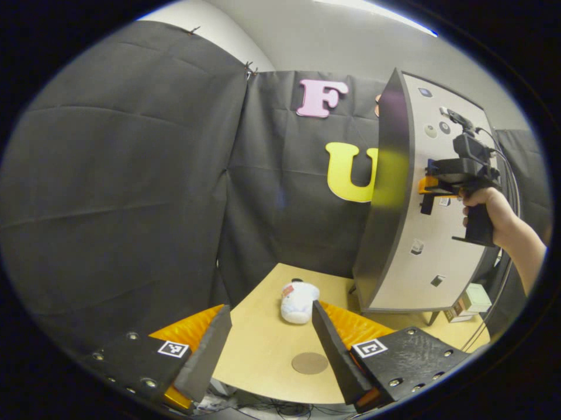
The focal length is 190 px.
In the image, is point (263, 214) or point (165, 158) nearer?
point (165, 158)

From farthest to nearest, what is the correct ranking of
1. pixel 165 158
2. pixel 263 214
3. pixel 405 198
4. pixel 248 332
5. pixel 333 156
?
1. pixel 263 214
2. pixel 333 156
3. pixel 165 158
4. pixel 248 332
5. pixel 405 198

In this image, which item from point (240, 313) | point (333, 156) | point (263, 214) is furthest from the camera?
point (263, 214)

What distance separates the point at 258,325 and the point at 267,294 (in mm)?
200

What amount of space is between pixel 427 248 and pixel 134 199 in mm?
927

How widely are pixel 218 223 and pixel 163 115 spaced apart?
25.97 inches

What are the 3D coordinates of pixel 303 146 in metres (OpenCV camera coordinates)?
(0.121, -0.369, 0.902)

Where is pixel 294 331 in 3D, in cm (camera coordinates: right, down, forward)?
(4.9, 43.2, 47.0)

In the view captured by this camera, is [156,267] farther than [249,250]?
No

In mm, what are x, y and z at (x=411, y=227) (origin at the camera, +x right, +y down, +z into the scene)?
(316, 45, 366)

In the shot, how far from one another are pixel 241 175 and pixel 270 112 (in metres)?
0.446

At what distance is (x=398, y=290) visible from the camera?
15.73 inches

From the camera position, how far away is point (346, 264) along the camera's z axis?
0.908 meters

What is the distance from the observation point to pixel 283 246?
98.3cm

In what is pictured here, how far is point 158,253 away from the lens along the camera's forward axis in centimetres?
63.4

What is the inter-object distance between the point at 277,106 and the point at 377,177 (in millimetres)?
703

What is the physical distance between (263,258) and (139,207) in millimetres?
700

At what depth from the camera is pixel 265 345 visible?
1.291 feet

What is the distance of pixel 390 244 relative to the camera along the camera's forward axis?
0.410 metres

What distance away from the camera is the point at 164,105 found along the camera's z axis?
0.517 m

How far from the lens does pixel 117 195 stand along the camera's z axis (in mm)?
448

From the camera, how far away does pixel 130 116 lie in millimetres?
405

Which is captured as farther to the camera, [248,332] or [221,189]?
[221,189]
